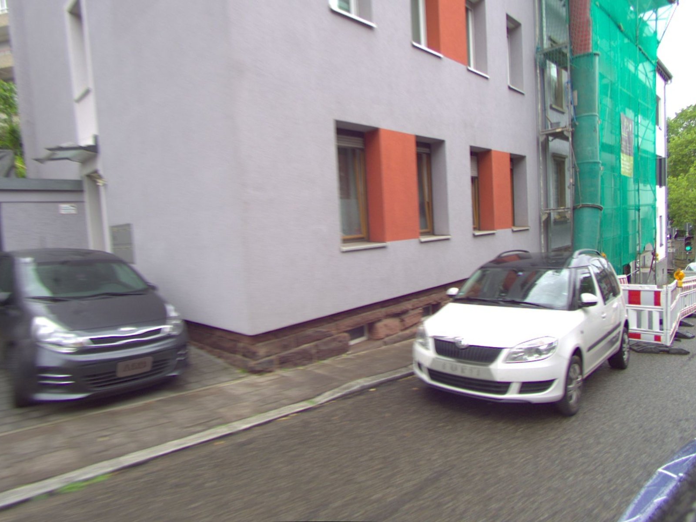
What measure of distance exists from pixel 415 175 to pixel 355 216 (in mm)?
2097

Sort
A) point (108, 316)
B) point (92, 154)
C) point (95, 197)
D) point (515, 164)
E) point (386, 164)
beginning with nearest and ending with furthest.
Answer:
1. point (108, 316)
2. point (386, 164)
3. point (92, 154)
4. point (95, 197)
5. point (515, 164)

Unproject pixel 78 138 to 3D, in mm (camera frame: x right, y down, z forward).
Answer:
(-5156, -2248, 7995)

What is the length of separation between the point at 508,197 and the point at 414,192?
3.92 m

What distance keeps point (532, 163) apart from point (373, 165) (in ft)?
20.7

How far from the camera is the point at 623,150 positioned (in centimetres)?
1482

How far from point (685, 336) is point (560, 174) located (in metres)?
6.74

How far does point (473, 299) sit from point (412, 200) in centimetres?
279

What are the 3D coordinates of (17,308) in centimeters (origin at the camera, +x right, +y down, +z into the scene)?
(-343, 48, 432)

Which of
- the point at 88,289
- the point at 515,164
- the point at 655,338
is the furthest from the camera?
the point at 515,164

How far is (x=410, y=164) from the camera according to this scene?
24.5 ft

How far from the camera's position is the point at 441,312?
198 inches

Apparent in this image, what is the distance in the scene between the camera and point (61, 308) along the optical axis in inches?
167

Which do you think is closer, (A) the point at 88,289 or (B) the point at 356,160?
(A) the point at 88,289

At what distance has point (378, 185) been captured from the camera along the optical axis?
23.1ft

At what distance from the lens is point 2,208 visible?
26.6ft

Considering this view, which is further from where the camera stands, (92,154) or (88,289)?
(92,154)

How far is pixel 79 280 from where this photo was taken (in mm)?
5663

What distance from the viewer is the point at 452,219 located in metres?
8.52

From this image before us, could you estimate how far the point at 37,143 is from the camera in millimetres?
11610

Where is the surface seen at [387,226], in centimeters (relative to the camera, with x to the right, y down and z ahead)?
(64, -54, 705)

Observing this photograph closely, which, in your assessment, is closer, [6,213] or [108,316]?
[108,316]

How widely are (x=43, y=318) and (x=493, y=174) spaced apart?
886cm
